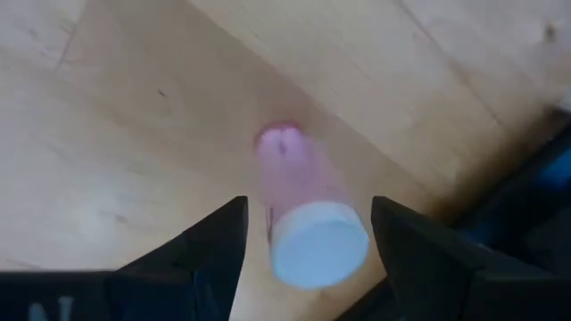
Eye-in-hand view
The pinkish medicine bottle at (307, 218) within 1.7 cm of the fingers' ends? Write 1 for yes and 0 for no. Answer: 0
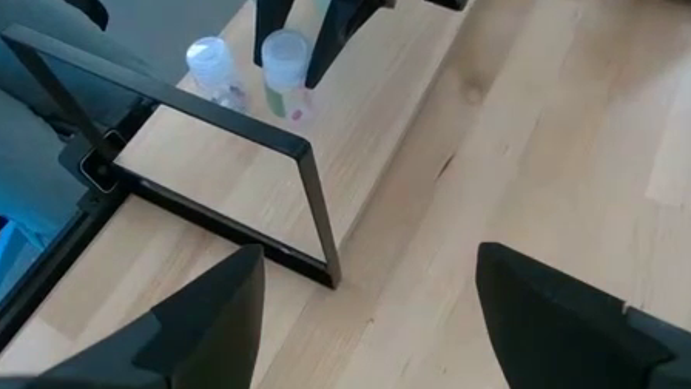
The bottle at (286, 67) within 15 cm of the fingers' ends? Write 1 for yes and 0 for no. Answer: 0
